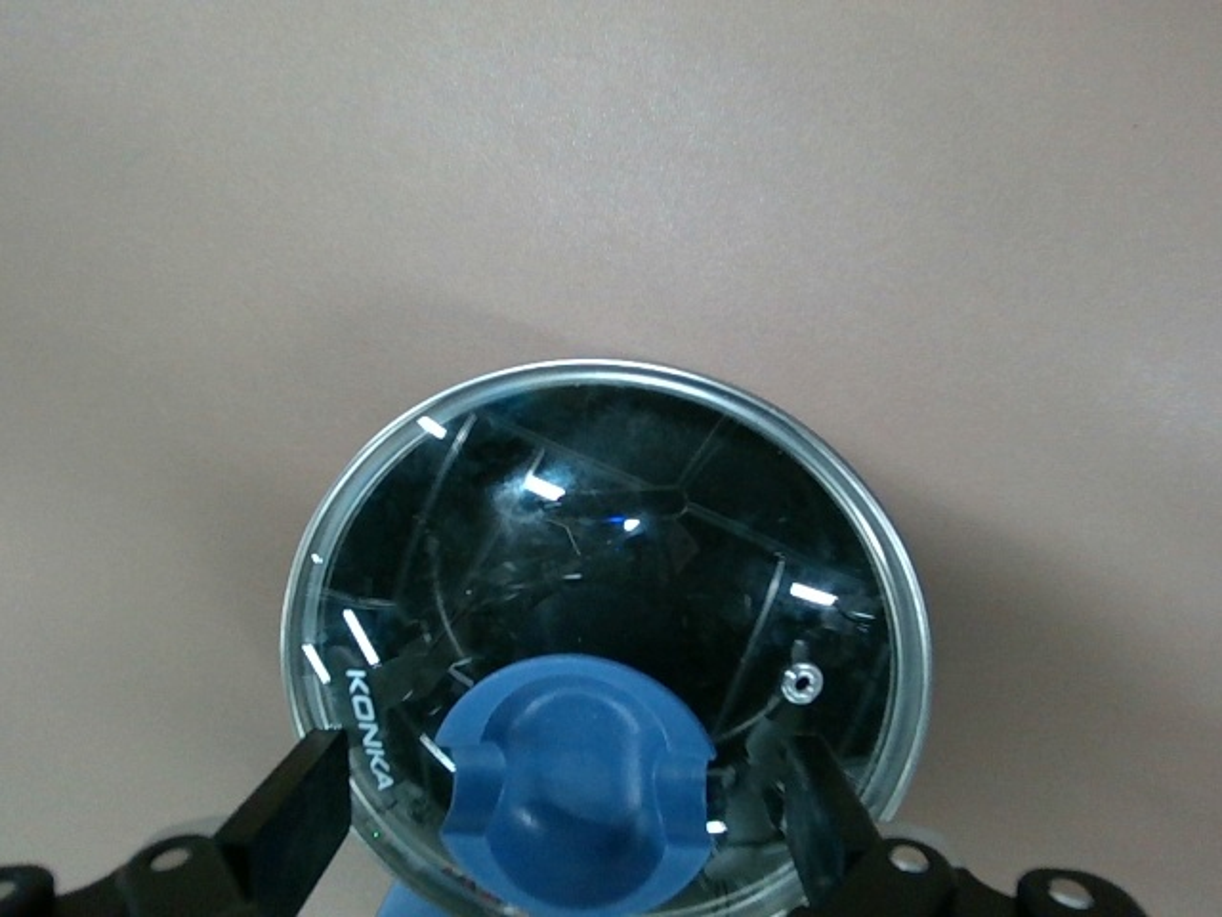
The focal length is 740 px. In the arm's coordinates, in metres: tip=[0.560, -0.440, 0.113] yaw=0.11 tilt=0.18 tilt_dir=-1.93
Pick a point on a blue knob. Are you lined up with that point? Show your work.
Blue knob: pixel (573, 774)
Going straight down, the gripper lands at: (570, 745)
Offset right in the image ≈ 0.001 m
Offset up in the image ≈ -0.006 m
Image right, in the arm's axes = (cos(yaw), sin(yaw)) = (cos(0.11), sin(0.11)) = (0.994, 0.110)
Image up, in the arm's axes = (-sin(yaw), cos(yaw)) = (-0.110, 0.994)
Move = offset right * image right + offset up * image up = 0.001 * (0.994, 0.110) + (-0.006) * (-0.110, 0.994) = (0.002, -0.006) m
Goal = tip + move = (0.560, -0.440) + (0.002, -0.006) = (0.562, -0.446) m
Distance to move = sqrt(0.002^2 + (-0.006)^2) = 0.006 m
Lined up (within 0.02 m)? 0.006 < 0.02, so yes
